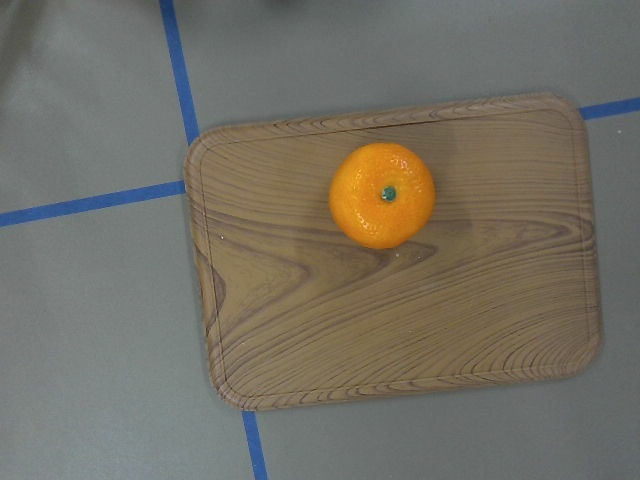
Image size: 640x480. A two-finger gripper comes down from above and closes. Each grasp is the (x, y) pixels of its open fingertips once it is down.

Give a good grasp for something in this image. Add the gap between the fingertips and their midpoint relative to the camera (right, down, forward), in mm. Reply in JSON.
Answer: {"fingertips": [[356, 135], [400, 257]], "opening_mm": 90, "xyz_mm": [40, -32, 322]}

